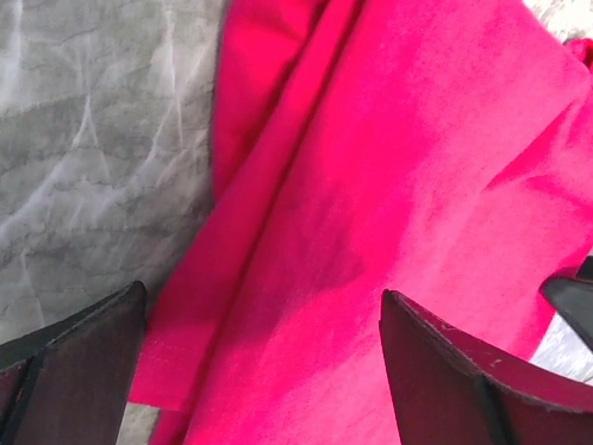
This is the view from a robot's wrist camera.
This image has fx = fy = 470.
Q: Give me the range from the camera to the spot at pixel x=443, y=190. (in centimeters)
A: 16.2
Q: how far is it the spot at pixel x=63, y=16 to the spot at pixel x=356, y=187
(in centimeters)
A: 8.6
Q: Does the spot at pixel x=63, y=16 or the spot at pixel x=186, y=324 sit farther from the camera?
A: spot at pixel x=186, y=324
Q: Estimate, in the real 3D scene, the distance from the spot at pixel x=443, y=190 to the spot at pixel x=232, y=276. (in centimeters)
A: 7.8
